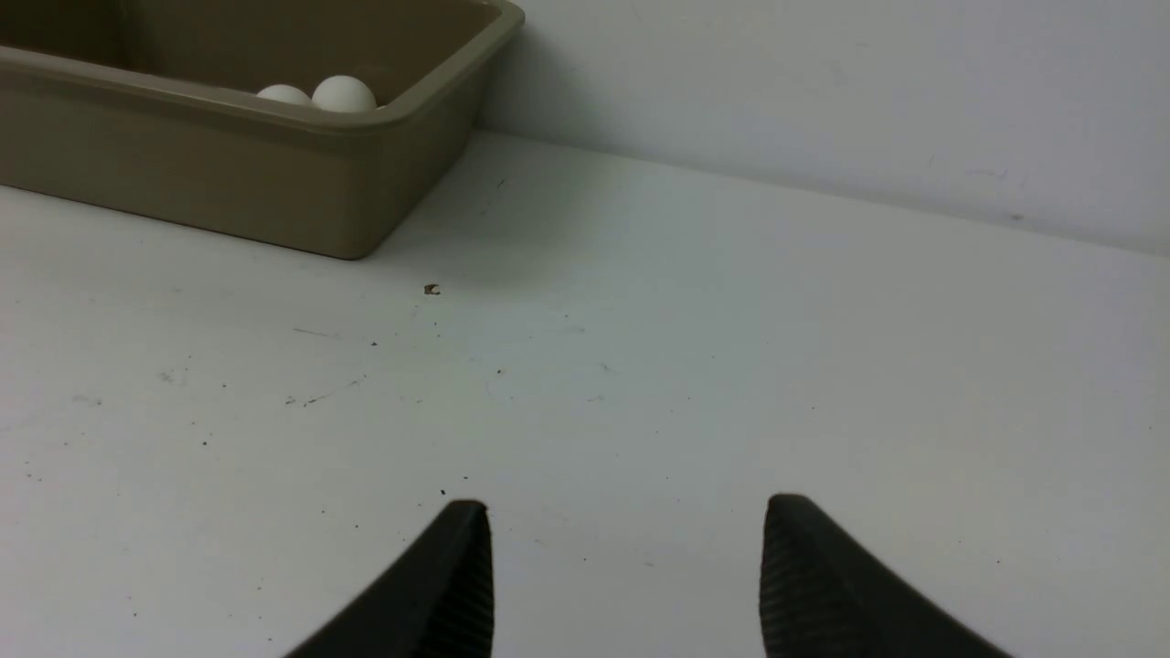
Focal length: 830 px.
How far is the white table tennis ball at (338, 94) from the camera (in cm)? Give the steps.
True span ≈ 3.5 cm
Endpoints: (313, 94), (372, 94)
Span in pixels = 372 - 313 = 59 px
Depth = focal length * true span / span in pixels = 830 * 3.5 / 59 = 49.2 cm
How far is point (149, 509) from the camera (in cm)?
29.9
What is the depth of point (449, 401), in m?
0.361
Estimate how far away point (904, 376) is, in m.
0.410
